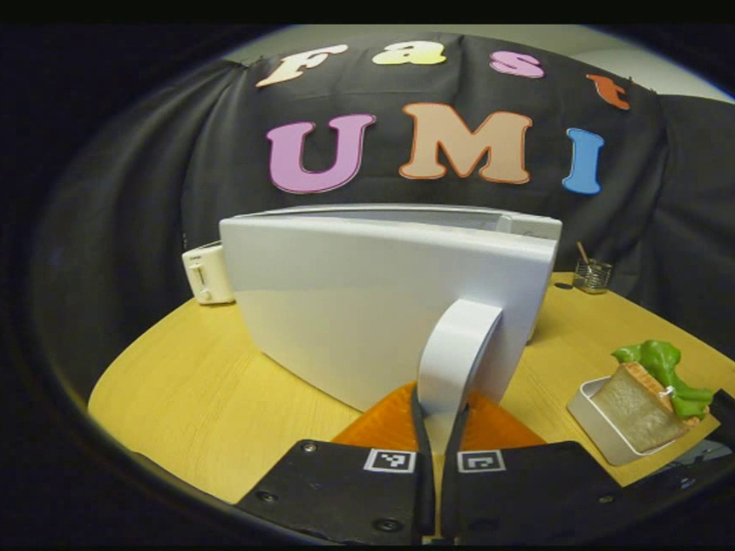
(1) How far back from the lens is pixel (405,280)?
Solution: It's about 13.4 centimeters away.
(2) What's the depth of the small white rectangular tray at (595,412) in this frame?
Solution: About 15.4 centimeters from the camera.
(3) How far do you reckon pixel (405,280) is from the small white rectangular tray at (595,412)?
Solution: Somewhere around 23.3 centimeters.
